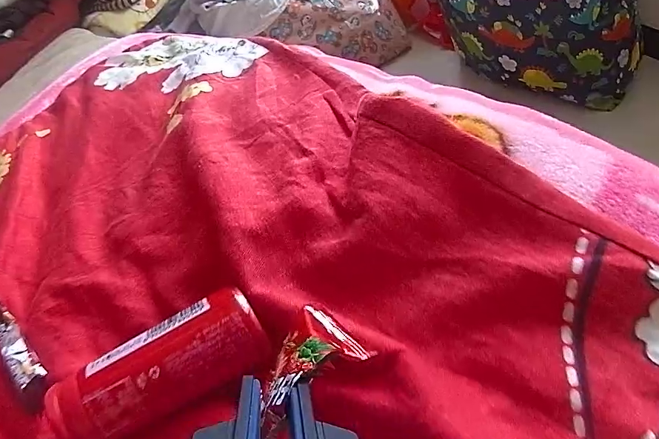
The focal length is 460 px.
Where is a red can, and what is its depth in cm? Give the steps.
Position in the image: (159, 377)
Edges: (132, 338), (174, 413)
Apparent span = √((174 − 132)² + (413 − 338)²) = 86 px
Real span ≈ 3.3 cm
Depth = focal length × real span ÷ apparent span = 460 × 3.3 ÷ 86 = 17.7 cm
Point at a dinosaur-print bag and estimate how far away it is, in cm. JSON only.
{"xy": [543, 7], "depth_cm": 68.2}
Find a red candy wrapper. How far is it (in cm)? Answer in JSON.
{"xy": [321, 346], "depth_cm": 14.1}
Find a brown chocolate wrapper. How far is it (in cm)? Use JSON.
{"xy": [14, 349], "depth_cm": 20.0}
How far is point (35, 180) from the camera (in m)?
0.372
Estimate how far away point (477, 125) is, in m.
0.214
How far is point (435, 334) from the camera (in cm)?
15.3
